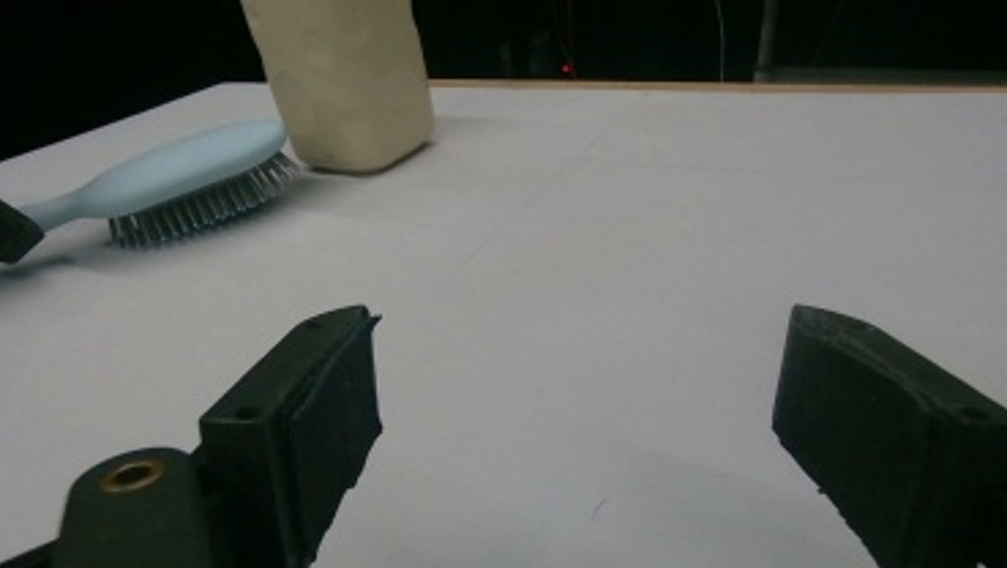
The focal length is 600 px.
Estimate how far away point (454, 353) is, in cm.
22.0
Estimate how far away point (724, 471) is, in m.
0.163
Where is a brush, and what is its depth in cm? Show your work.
Position in the image: (186, 187)
Edge pixels: (146, 154), (178, 239)
Size in the image = sqrt((178 - 146)^2 + (239 - 154)^2) = 91 px
Actual size: about 5.0 cm
Distance = focal length * actual size / size in the image = 600 * 5.0 / 91 = 33.0 cm
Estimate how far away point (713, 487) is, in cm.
15.9
